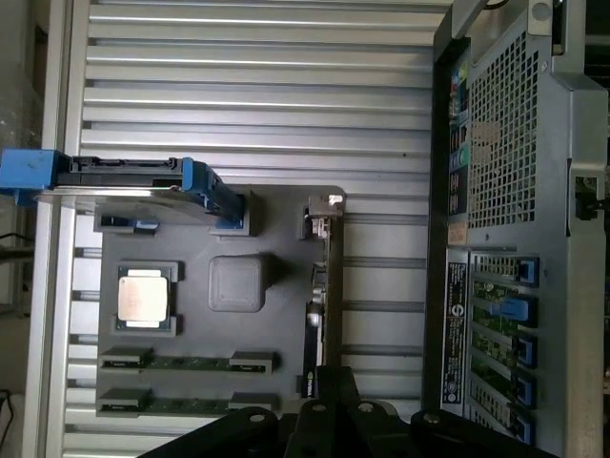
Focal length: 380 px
Distance from camera: which is greater, pixel (19, 121) or the slatted metal table at (257, 86)?
Pixel (19, 121).

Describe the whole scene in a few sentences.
A grey tray holding computer parts, including a square processor chip and two long green circuit boards, sits on a slatted metal surface. To its right is a metal computer chassis with a perforated panel and blue tabs. Dark gripper parts are visible at the bottom edge.

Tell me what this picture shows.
It shows an overhead view of computer hardware parts laid out in a grey tray on a slatted metal table, next to a metal computer case.

Pixel (89, 292) — depth?
13.6 in.

Give me the depth of pixel (562, 385).
6.6 in.

Which is nearer to the camera, would you say: the point at (321, 285) or the square processor chip at (144, 294)?
The point at (321, 285).

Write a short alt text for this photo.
Computer components in a grey holder beside an open metal chassis, seen from above.

